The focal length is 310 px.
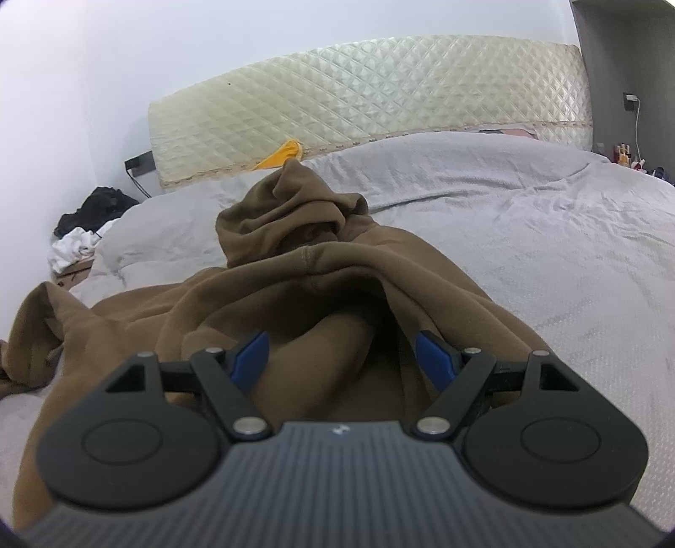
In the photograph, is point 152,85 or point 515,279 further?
point 152,85

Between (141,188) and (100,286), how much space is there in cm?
67.6

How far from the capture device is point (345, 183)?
73.0 centimetres

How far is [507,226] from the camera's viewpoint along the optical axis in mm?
528

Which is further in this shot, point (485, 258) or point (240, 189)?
point (240, 189)

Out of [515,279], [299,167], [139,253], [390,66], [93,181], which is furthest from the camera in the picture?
[93,181]

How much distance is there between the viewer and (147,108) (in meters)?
1.015

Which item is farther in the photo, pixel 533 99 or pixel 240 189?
pixel 533 99

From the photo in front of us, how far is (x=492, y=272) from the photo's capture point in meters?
0.397

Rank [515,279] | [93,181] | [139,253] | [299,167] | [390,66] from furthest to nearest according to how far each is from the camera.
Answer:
[93,181]
[390,66]
[139,253]
[299,167]
[515,279]

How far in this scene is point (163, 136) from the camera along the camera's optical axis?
100.5 centimetres

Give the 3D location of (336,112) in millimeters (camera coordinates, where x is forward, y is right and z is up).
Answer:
(983, -31, 516)

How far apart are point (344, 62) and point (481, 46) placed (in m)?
0.527

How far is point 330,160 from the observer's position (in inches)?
29.58

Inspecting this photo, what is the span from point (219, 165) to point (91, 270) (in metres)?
0.588

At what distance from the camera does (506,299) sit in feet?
1.099

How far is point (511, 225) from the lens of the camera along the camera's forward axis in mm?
529

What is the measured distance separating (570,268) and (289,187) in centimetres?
42.0

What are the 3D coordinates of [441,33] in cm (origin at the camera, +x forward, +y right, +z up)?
(92.3, 36.8, 88.6)

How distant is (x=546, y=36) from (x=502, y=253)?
1268 mm

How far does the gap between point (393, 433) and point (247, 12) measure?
136.8 centimetres

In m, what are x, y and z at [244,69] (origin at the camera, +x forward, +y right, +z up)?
(0.923, -0.366, 0.696)

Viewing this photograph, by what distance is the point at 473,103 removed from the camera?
3.141 feet
